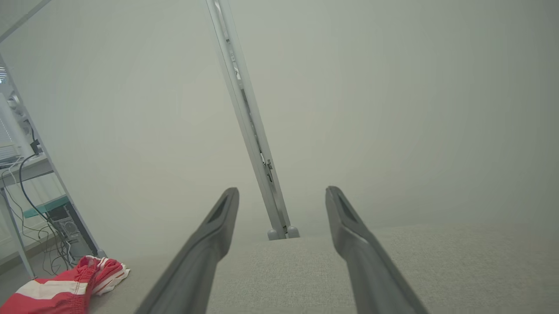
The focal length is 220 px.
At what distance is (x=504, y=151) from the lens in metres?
0.55

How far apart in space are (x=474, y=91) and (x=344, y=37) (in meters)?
0.36

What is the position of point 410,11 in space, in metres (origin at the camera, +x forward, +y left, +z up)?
(0.510, -0.323, 0.399)

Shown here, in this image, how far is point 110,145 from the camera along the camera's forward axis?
82.9cm

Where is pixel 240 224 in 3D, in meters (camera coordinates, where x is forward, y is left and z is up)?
(0.804, 0.144, -0.188)

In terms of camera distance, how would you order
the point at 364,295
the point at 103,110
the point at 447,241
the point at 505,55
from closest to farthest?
1. the point at 364,295
2. the point at 447,241
3. the point at 505,55
4. the point at 103,110

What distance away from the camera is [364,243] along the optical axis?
7.4 centimetres

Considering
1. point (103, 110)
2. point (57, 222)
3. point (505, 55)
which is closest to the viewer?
point (505, 55)

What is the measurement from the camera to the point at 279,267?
38.7 centimetres

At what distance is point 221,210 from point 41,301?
567 millimetres

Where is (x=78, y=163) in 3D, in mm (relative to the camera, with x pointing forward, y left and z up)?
(897, 859, 47)

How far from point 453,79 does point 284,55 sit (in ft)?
1.46

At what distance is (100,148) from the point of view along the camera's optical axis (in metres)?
0.84

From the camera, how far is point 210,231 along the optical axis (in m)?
0.08

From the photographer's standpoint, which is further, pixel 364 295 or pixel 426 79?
pixel 426 79

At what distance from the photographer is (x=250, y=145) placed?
27.87 inches

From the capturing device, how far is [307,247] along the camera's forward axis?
432 millimetres

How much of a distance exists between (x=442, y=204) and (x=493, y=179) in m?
0.14

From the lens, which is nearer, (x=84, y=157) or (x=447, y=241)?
(x=447, y=241)

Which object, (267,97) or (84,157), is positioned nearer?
(267,97)

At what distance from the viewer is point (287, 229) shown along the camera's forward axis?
2.553ft

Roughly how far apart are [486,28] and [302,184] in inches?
24.03

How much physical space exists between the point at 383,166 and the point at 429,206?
185mm
